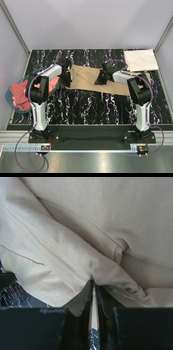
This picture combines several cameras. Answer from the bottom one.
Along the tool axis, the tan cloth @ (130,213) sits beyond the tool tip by 1.0 centimetres.
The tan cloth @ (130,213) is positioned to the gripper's right.
